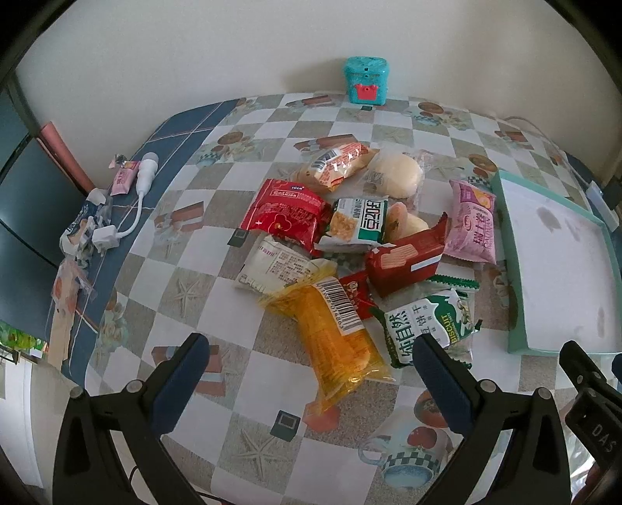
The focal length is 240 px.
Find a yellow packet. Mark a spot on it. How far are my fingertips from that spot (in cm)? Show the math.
Where the fingertips would meet: at (309, 329), depth ≈ 13.1 cm
Yellow packet: at (334, 333), depth ≈ 15.8 cm
Forward = object depth - fingertip depth = 15.8 - 13.1 = 2.7 cm
Right of the fingertips ≈ 1.7 cm
Down from the fingertips ≈ 1.1 cm
Straight-line distance = sqrt(forward^2 + right^2 + down^2) = sqrt(2.7^2 + 1.7^2 + 1.1^2) = 3.4 cm
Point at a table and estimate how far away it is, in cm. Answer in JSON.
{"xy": [194, 272], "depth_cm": 25.3}
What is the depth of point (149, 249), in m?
0.28
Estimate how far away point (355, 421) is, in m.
0.16
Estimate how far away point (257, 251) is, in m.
0.23
